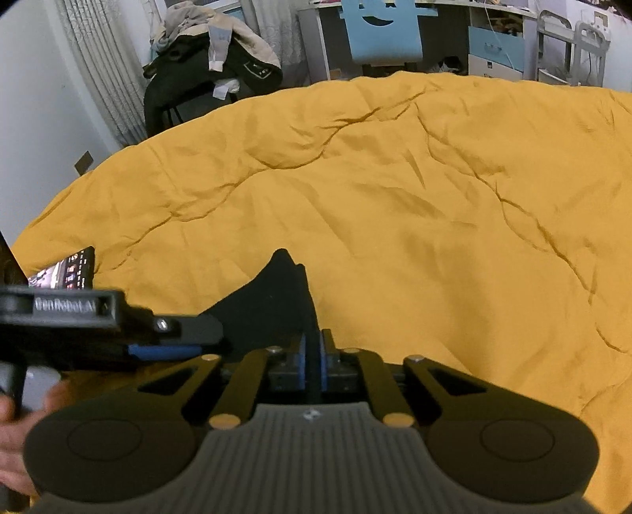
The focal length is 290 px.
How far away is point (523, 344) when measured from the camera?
0.140 meters

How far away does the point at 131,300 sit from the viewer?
0.234 meters

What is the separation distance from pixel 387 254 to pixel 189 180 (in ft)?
0.780

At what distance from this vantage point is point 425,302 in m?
0.174

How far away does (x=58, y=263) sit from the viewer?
0.277 metres

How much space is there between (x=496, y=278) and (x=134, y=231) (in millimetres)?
343

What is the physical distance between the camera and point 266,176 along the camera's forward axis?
0.297m

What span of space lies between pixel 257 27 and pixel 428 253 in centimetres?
228.2

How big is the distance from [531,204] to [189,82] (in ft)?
5.743

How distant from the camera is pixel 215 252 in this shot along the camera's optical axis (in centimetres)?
24.8

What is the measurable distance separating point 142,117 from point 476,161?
2.141 m

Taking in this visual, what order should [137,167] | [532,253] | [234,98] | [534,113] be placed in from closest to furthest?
[532,253]
[534,113]
[137,167]
[234,98]

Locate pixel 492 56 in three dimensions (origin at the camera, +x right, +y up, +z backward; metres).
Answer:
(0.932, 1.075, -1.022)

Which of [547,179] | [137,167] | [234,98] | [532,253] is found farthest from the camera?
[234,98]

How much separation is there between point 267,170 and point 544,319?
0.933 ft

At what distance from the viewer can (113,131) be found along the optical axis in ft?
5.255

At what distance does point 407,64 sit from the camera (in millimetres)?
1302

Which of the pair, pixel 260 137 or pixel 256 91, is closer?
pixel 260 137

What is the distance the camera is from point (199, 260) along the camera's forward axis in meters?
0.246

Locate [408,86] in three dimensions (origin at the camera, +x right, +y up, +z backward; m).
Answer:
(0.122, 0.226, -0.310)

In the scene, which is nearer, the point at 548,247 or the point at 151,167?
the point at 548,247

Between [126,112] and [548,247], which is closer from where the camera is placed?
[548,247]

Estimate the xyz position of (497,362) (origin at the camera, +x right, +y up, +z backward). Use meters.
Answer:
(0.105, -0.054, -0.138)
